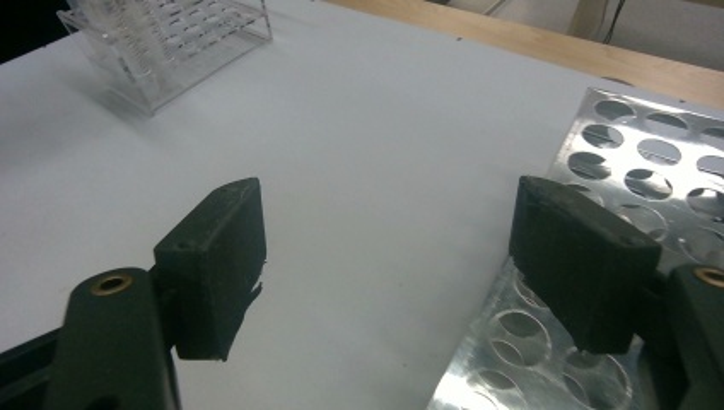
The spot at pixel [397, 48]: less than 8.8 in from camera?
no
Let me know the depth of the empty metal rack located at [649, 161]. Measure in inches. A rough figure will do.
roughly 7 in
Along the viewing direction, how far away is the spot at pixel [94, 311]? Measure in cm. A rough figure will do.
roughly 6 cm
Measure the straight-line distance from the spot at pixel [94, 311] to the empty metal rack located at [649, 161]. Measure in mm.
roughly 208 mm
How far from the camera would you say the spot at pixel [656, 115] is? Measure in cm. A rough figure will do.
roughly 18 cm
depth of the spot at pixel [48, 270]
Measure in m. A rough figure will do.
roughly 0.23 m
